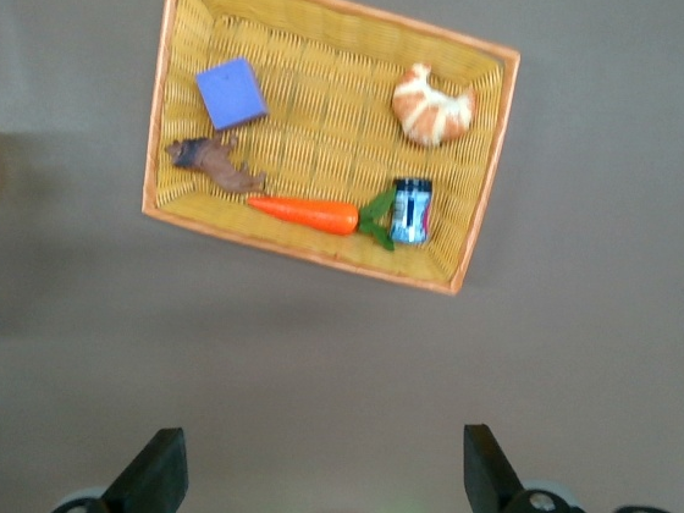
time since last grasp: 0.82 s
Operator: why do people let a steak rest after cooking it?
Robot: so it keeps its juices
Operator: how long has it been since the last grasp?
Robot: it's been 0.82 s since the last grasp.
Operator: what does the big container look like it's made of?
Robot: woven wicker
Operator: I want to know how far the tray at [465, 210] is from the camera. Round it.
Robot: 57 cm
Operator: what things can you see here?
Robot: basket, blue block, brown animal figure, carrot, small jar, croissant
Operator: What's the range from the camera to point [633, 257]? Round it.
Robot: 61 cm
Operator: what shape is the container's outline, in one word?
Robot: rectangular
